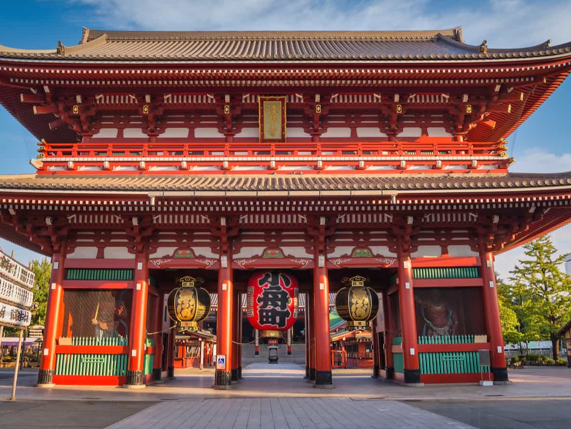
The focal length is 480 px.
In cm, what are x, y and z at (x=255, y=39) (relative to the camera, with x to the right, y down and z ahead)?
(-157, -904, 2453)

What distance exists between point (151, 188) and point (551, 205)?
11.9 metres

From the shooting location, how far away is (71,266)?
15.6m

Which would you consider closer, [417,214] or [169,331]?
[417,214]

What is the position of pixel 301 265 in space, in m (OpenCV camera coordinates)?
(0.51, 1.69, 15.94)

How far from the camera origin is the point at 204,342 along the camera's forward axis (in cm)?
4077

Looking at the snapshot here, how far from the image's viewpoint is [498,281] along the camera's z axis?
4414 centimetres

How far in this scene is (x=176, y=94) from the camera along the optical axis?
16.7m

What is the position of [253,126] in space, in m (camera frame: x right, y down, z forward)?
(-1.21, -3.25, 17.54)

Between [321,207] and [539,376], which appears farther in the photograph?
[539,376]

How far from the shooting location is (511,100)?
17156 mm

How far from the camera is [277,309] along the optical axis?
1546 cm

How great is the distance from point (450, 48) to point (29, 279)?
62.2 feet

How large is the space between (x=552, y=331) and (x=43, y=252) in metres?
33.7

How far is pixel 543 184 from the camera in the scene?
1387 cm

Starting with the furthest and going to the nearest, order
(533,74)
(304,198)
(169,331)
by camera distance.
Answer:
(169,331), (533,74), (304,198)

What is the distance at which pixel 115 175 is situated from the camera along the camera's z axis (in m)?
15.8

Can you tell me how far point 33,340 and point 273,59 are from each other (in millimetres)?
32534

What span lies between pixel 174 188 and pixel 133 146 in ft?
14.0

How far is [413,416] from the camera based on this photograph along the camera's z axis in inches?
369

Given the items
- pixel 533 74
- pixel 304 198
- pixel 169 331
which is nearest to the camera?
pixel 304 198

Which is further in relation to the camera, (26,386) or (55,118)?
(55,118)

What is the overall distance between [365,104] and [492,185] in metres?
5.49
